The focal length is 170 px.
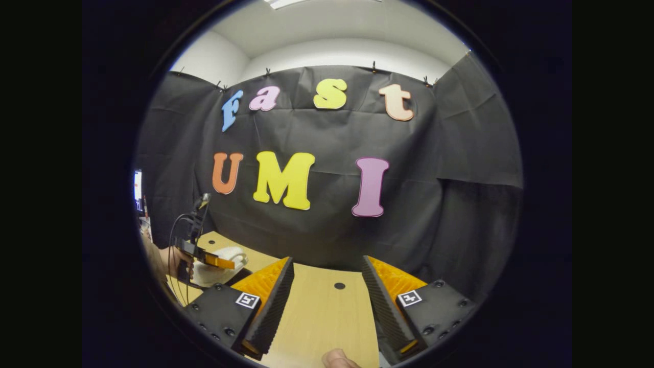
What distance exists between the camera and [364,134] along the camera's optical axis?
0.765 metres

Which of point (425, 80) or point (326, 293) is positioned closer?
point (326, 293)

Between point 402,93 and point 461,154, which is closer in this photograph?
point 461,154

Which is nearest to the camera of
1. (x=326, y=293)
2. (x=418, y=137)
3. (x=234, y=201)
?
(x=326, y=293)

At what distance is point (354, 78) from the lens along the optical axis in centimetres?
78.5

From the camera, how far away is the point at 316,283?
2.097 ft

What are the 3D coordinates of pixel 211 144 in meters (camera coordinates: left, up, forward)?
(0.932, 0.384, 0.992)

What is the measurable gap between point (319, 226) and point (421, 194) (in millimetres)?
555

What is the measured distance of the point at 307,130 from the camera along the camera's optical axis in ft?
2.631

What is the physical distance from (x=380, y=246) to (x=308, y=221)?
394mm

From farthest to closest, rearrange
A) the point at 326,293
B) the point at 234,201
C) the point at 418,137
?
the point at 234,201 → the point at 418,137 → the point at 326,293

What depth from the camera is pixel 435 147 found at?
0.756 metres

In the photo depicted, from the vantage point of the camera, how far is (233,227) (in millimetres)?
906

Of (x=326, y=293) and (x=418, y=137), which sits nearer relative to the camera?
(x=326, y=293)

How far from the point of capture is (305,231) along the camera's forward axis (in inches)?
30.38

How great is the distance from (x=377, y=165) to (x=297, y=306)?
78.0 cm

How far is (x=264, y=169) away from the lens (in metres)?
0.831

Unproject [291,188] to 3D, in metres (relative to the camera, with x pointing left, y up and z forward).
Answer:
(0.185, -0.009, 0.789)

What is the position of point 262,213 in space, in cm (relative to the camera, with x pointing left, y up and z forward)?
(36.9, -16.4, 83.5)

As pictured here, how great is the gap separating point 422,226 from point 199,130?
1866mm

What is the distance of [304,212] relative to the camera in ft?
2.547

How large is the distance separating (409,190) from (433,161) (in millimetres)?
254

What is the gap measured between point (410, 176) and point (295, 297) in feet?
2.749
